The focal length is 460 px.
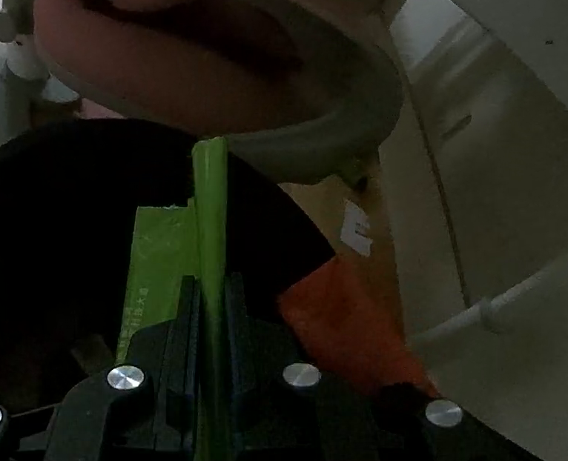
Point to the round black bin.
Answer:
(14, 275)

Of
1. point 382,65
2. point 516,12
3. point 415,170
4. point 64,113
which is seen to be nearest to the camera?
point 516,12

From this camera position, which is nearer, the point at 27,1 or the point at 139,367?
the point at 139,367

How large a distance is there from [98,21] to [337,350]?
14.21 inches

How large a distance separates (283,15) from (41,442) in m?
0.283

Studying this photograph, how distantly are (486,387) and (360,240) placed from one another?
1.982ft

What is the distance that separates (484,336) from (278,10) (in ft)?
1.396

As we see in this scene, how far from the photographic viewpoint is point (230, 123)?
38.6 cm

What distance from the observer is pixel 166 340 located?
0.308 feet

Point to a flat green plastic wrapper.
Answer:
(210, 216)

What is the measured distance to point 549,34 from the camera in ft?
0.850

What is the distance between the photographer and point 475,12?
10.04 inches

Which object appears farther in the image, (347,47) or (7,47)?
(7,47)

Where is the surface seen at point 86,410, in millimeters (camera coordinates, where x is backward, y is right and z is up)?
(-68, -32, -32)

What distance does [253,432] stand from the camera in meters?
0.076

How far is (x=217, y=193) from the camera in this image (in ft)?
0.420

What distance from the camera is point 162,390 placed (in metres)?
0.080

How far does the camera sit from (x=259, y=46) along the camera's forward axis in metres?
0.427

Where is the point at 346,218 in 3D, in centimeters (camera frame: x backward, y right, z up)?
(-109.3, 15.1, 2.8)
